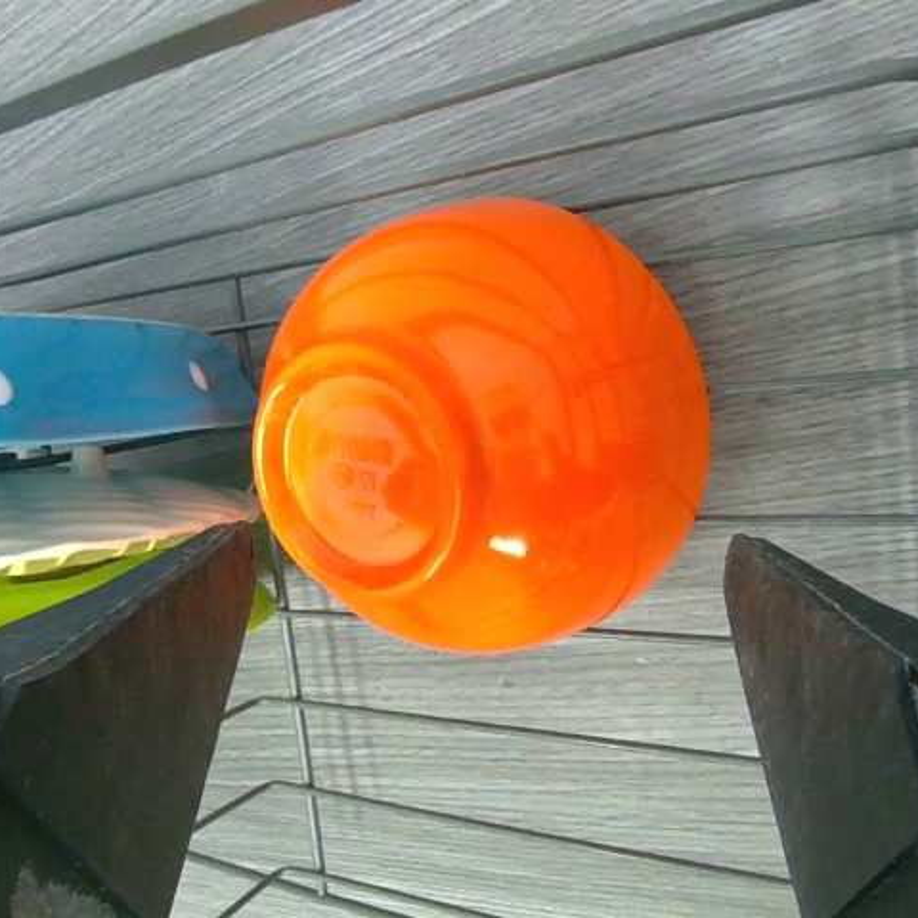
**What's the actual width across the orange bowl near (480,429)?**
9.7 centimeters.

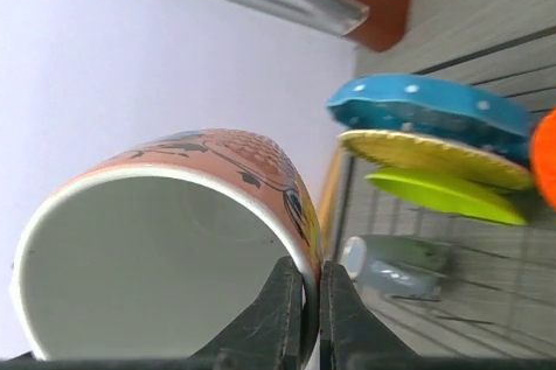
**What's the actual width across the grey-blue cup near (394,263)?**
6.3 centimeters.

